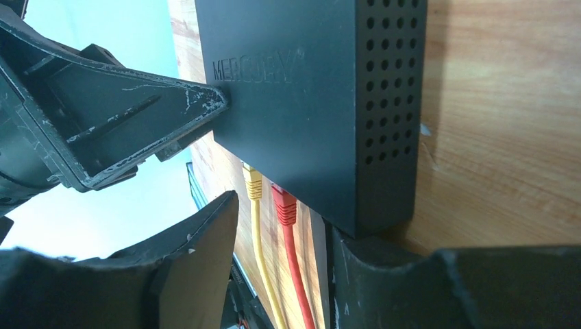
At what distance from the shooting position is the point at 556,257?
0.032 metres

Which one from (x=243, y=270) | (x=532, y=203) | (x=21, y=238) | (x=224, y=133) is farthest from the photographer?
(x=21, y=238)

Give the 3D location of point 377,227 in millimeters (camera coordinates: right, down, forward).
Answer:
(28, 20, 91)

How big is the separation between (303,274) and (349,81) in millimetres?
147

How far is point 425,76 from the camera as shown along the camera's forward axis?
83 mm

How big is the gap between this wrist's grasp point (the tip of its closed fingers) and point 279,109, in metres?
0.052

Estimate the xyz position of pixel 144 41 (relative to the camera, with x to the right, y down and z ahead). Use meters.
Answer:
(-0.228, -0.194, 0.466)

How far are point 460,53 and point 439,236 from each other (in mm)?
53

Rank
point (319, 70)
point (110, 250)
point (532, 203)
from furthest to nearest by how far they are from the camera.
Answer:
point (110, 250), point (319, 70), point (532, 203)

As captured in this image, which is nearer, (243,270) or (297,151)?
(297,151)

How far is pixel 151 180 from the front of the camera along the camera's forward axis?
579mm

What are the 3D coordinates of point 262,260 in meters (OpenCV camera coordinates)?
(-0.019, 0.076, 0.231)

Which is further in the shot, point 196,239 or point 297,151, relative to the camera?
point 297,151

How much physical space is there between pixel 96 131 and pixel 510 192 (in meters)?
0.176

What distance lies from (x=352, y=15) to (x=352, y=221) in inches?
2.18

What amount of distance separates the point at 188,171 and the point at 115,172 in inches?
18.56

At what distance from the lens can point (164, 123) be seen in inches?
6.27

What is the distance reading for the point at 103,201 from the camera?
0.549 metres

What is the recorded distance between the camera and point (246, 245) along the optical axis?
30.9 centimetres

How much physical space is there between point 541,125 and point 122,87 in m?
0.172

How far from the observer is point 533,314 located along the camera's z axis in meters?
0.029

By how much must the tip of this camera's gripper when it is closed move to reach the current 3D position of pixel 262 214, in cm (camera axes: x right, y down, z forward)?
(-1.5, 2.5, 9.2)

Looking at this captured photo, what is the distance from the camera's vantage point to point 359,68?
0.074 metres

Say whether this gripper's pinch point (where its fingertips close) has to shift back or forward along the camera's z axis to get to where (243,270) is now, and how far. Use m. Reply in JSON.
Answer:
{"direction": "forward", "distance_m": 0.196}

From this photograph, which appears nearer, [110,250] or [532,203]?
[532,203]

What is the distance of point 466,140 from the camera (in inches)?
2.98

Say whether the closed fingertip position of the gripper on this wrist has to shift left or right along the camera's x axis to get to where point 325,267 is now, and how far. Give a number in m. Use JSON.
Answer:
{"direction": "right", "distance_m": 0.020}
